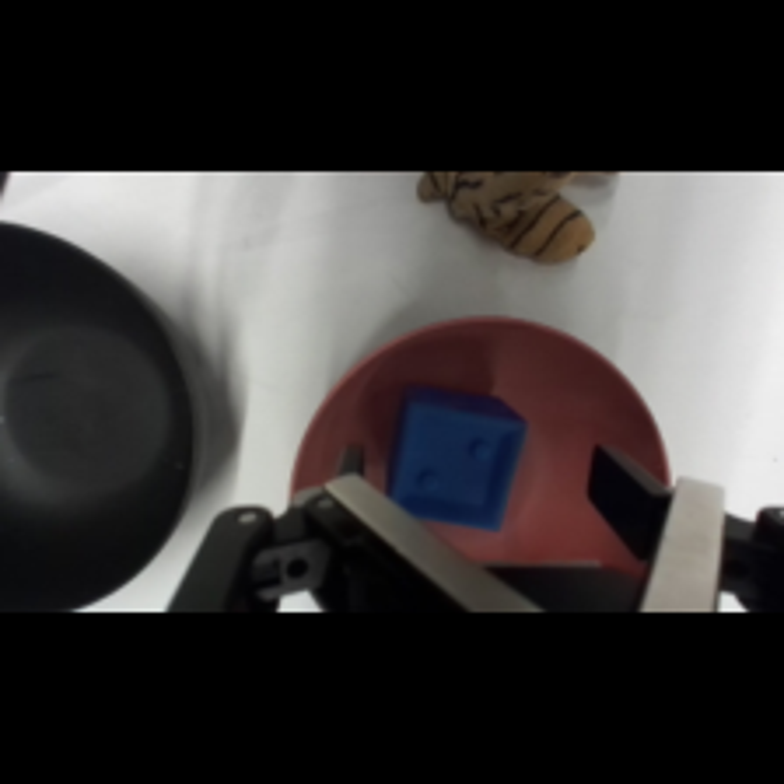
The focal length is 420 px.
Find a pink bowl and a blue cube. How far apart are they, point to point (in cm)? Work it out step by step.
Pink bowl: at (572, 400), depth ≈ 21.7 cm
Blue cube: at (456, 460), depth ≈ 19.7 cm
Gap across the image ≈ 6.8 cm
Depth gap = 21.7 - 19.7 = 2.0 cm
Distance = sqrt(gap across the image^2 + depth gap^2) = sqrt(6.8^2 + 2.0^2) = 7.1 cm
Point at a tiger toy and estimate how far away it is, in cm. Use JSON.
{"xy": [526, 215], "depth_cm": 21.0}
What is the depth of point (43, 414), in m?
0.233
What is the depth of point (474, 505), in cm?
20.0
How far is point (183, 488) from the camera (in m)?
0.198
